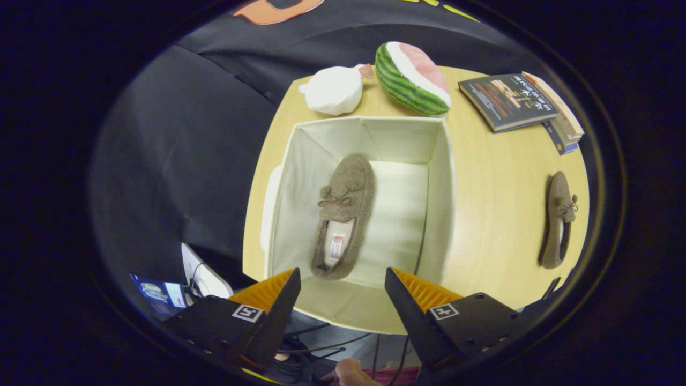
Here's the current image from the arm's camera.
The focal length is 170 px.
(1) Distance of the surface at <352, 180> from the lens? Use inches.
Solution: 10.9 inches.
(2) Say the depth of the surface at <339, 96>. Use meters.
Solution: 0.314 meters.
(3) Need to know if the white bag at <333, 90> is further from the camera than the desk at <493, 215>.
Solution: Yes.
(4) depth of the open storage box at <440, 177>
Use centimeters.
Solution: 18.8 centimeters.
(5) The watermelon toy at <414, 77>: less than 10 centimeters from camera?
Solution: No.
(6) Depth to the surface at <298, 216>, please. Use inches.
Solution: 9.4 inches.
